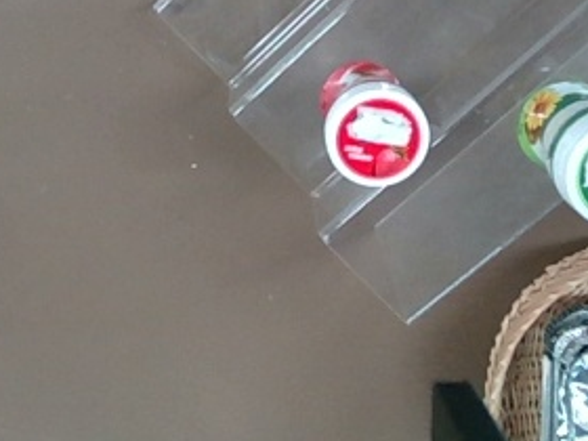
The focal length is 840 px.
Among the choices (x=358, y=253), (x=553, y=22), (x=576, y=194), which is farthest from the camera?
(x=358, y=253)

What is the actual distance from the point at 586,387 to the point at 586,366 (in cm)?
1.5

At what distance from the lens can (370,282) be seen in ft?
2.039

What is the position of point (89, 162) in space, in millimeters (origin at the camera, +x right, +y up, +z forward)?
(-150, 42, 603)

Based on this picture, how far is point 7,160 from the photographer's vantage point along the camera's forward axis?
23.70 inches

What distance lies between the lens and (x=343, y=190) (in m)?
0.526

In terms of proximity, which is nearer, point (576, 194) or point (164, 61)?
point (576, 194)

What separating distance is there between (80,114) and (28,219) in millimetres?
93

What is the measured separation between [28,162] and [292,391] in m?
0.270

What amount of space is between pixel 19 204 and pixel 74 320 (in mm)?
101

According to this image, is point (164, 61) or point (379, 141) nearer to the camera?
point (379, 141)

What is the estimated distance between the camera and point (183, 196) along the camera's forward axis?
2.013ft

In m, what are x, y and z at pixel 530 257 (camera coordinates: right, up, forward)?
(0.175, -0.026, 0.641)

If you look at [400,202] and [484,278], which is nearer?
[400,202]

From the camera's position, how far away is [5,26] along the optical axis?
56.4cm

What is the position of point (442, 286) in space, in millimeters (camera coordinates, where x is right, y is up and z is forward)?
(93, -40, 540)

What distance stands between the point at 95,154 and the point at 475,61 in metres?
0.279

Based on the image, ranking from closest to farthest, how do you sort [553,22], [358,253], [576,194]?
[576,194]
[553,22]
[358,253]

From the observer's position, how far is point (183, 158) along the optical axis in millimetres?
603

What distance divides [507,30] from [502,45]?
10 mm

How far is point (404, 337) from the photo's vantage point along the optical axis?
66.1cm

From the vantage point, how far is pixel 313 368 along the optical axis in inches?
26.35

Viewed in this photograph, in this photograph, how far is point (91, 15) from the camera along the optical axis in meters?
0.562
